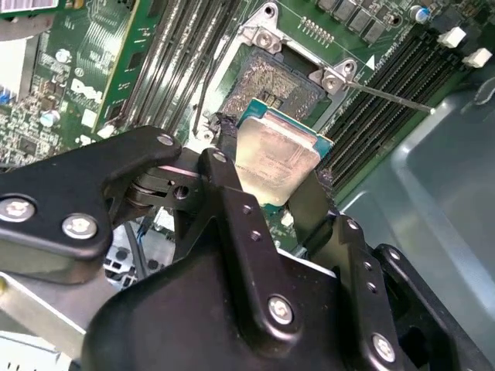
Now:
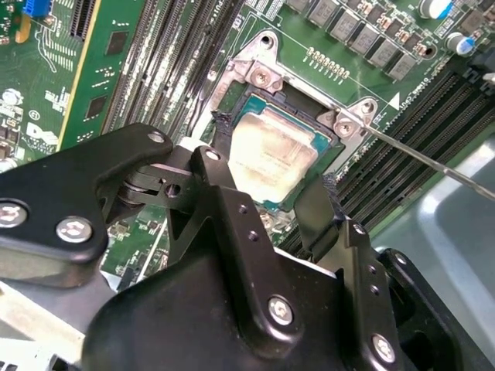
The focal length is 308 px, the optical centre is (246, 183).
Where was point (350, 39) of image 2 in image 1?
[334, 10]
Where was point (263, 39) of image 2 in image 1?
[266, 10]
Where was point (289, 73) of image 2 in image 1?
[286, 37]
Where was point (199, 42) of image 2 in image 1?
[216, 11]
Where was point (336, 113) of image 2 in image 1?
[324, 70]
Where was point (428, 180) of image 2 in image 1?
[400, 129]
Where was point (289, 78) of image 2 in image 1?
[287, 40]
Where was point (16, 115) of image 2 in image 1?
[64, 72]
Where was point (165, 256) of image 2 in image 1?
hidden
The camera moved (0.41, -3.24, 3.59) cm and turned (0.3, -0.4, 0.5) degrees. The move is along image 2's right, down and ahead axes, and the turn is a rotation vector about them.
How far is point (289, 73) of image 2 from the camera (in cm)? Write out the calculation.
In image 1: (286, 37)
Lens distortion: small
Corrected for the turn = (286, 37) rotated by (-0.3, 0.4, -0.5) degrees = (287, 38)
Shift in y = 38 - 73 = -35 px
Pixels from centre = 38 - 183 = -145 px
Depth = (focal length × move down - pixels from centre × move ahead) / shift = (308 × (-3.24) - (-145) × 3.59) / (-35) = (-997.92 - (-520.55)) / (-35) = -477.37 / (-35) = 13.6 cm
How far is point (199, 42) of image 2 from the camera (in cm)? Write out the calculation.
In image 1: (216, 11)
Lens distortion: small
Corrected for the turn = (216, 11) rotated by (-0.3, 0.4, -0.5) degrees = (217, 13)
Shift in y = 13 - 42 = -29 px
Pixels from centre = 13 - 183 = -170 px
Depth = (focal length × move down - pixels from centre × move ahead) / shift = (308 × (-3.24) - (-170) × 3.59) / (-29) = (-997.92 - (-610.3)) / (-29) = -387.62 / (-29) = 13.4 cm
